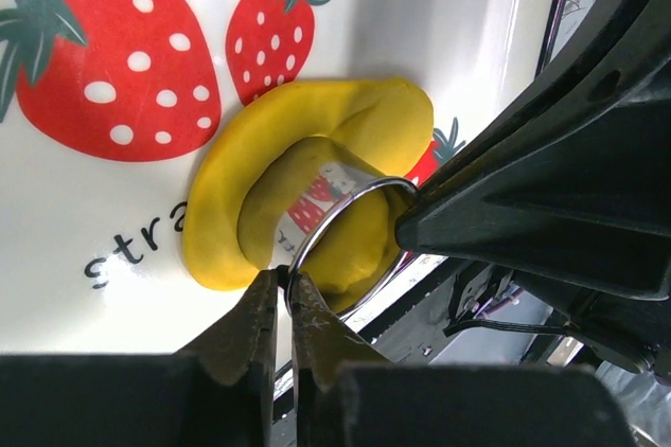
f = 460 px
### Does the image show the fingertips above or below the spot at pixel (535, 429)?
above

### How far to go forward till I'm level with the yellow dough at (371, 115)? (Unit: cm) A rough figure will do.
6 cm

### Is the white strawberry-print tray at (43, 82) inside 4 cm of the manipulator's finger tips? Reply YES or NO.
NO

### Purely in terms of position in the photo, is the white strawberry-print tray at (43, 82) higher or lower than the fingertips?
higher

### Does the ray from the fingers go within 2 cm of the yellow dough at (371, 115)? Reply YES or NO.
NO

